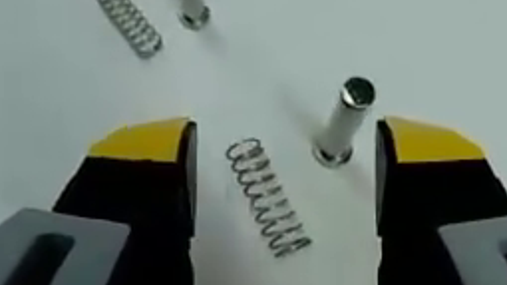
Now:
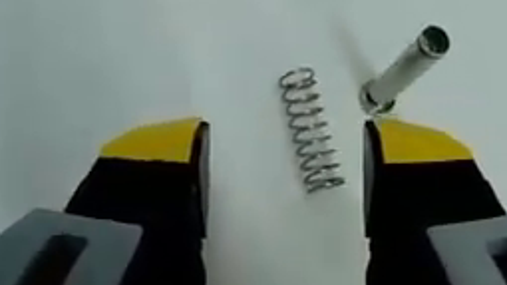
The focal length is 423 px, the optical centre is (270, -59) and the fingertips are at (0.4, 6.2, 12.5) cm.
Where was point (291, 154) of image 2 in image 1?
[251, 220]
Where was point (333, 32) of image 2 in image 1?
[273, 94]
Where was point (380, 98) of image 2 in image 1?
[334, 151]
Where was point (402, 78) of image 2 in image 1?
[344, 130]
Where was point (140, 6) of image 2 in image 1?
[84, 105]
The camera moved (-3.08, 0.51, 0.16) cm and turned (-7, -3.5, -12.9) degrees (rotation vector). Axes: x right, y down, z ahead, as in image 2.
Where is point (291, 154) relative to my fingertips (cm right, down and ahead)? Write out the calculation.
Same point in image 1: (251, 220)
Lens distortion: too large to triangulate
Depth ≈ 15.8 cm
Right of the camera ≈ 0.9 cm
Down from the camera ≈ 8.7 cm
From the fingertips = (right, down, depth) - fingertips = (0.9, 8.7, 15.8) - (0.4, 6.2, 12.5) = (0.5, 2.5, 3.3) cm
Between the fingers? no
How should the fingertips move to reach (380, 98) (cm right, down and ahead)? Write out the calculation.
Same point in image 1: (334, 151)
Lens distortion: too large to triangulate
Depth ≈ 16.9 cm
Right of the camera ≈ 4.8 cm
Down from the camera ≈ 6.8 cm
From the fingertips = (right, down, depth) - fingertips = (4.8, 6.8, 16.9) - (0.4, 6.2, 12.5) = (4.4, 0.6, 4.4) cm
Between the fingers? no
